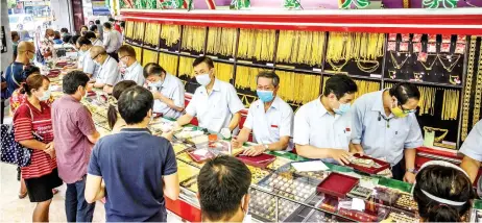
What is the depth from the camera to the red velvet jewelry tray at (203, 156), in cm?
286.5
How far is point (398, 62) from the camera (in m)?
3.961
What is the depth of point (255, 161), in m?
2.750
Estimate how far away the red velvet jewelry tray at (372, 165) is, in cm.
250.5
